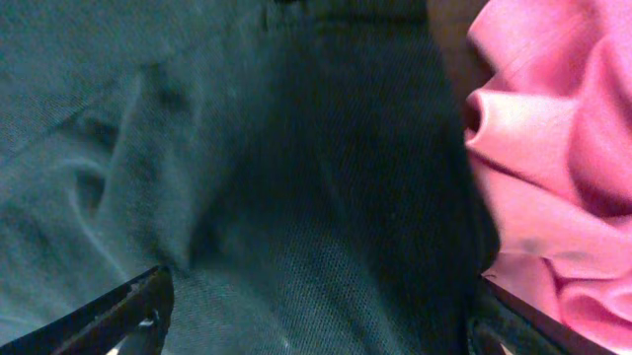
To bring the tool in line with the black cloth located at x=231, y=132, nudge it left.
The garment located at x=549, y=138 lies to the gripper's right.
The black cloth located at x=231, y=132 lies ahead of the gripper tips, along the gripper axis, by 2.7 centimetres.
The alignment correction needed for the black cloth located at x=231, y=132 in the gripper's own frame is 2.6 centimetres left and 4.1 centimetres up.
